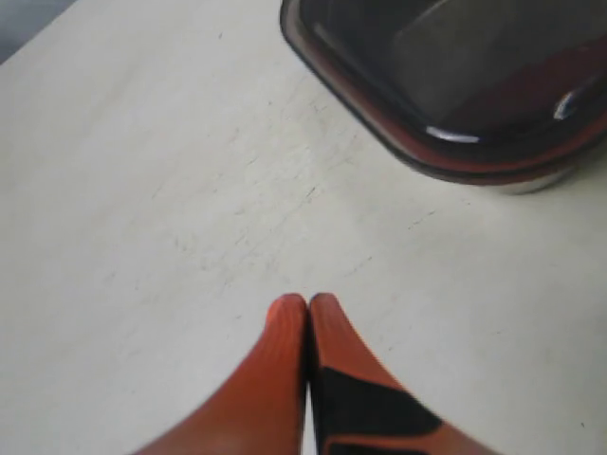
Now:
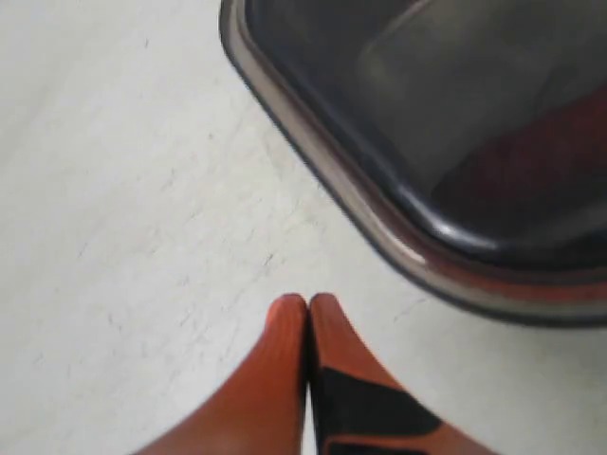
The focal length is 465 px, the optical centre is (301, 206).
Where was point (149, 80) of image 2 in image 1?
[220, 63]
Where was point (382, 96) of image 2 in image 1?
[411, 68]
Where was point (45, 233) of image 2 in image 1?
[123, 182]
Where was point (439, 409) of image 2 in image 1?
[441, 288]
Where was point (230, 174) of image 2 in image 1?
[284, 131]
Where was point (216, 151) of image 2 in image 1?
[273, 114]
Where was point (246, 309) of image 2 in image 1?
[290, 228]
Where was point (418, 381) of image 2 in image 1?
[426, 270]
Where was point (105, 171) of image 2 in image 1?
[179, 133]
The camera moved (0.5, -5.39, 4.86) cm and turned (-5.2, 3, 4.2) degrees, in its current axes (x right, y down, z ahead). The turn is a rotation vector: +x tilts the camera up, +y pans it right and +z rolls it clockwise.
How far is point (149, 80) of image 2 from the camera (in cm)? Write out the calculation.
Same point in image 1: (220, 63)
Lens distortion: small
Without the rotation = (220, 63) rotated by (5.2, -3, -4.2) degrees = (179, 21)
Shift in y = 21 - 80 = -59 px
Pixels from centre = 21 - 206 = -185 px
Depth = (focal length × move down - pixels from centre × move ahead) / shift = (465 × (-5.39) - (-185) × 4.86) / (-59) = (-2506.35 - (-899.1)) / (-59) = -1607.25 / (-59) = 27.2 cm
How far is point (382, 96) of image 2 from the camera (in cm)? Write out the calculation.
Same point in image 1: (411, 68)
Lens distortion: small
Without the rotation = (411, 68) rotated by (5.2, -3, -4.2) degrees = (377, 15)
Shift in y = 15 - 96 = -81 px
Pixels from centre = 15 - 206 = -191 px
Depth = (focal length × move down - pixels from centre × move ahead) / shift = (465 × (-5.39) - (-191) × 4.86) / (-81) = (-2506.35 - (-928.26)) / (-81) = -1578.09 / (-81) = 19.5 cm
